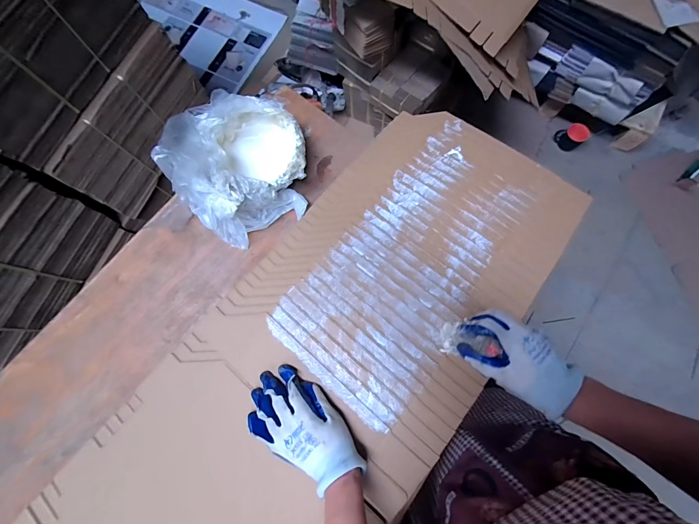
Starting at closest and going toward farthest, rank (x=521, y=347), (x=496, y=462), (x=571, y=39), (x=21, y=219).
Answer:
(x=521, y=347)
(x=496, y=462)
(x=21, y=219)
(x=571, y=39)

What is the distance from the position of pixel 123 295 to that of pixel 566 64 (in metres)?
1.637

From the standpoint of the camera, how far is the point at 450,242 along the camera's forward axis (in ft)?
1.836

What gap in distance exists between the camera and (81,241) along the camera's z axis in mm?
937

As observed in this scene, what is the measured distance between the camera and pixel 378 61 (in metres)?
1.049

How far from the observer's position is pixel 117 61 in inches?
32.01

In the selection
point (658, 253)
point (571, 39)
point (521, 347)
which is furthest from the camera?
point (658, 253)

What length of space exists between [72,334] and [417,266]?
64.1cm

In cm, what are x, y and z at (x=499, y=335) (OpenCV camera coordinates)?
(17.7, 8.7, 36.8)

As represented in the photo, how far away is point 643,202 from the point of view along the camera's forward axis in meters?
1.428

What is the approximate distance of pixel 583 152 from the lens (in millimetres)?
1443

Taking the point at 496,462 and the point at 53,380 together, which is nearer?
the point at 496,462

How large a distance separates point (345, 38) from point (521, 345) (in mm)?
1050

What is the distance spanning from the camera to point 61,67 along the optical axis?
28.14 inches

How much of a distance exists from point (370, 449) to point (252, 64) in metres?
1.837

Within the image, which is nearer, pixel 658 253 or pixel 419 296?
pixel 419 296

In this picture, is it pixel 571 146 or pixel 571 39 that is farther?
pixel 571 146

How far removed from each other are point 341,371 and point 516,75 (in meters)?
1.018

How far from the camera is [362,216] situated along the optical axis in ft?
1.870

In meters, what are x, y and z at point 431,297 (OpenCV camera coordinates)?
(0.140, 0.060, 0.527)

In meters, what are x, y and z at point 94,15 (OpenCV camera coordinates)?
(-0.598, -0.579, 0.734)

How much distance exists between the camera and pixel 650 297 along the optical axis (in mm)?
1302

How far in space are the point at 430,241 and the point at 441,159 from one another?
179 millimetres
